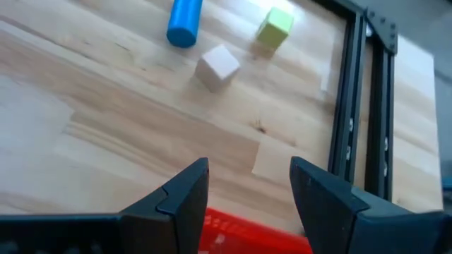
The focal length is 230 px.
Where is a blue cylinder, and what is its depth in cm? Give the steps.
Position in the image: (184, 17)
Endpoints: (168, 20), (199, 25)
Span in the image = √((199 − 168)² + (25 − 20)²) = 31 px
Actual span ≈ 2.9 cm
Depth = focal length × actual span / span in the image = 230 × 2.9 / 31 = 21.5 cm
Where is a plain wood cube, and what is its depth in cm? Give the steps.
Position in the image: (217, 65)
Endpoints: (202, 82), (231, 53)
Span in the image = √((231 − 202)² + (82 − 53)²) = 41 px
Actual span ≈ 4.2 cm
Depth = focal length × actual span / span in the image = 230 × 4.2 / 41 = 23.6 cm
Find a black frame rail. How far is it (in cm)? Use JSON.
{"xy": [357, 106], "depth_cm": 28.3}
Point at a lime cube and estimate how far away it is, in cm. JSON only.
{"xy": [275, 27], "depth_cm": 26.1}
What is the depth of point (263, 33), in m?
0.27
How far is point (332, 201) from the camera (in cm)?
6.9
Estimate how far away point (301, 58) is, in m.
0.30
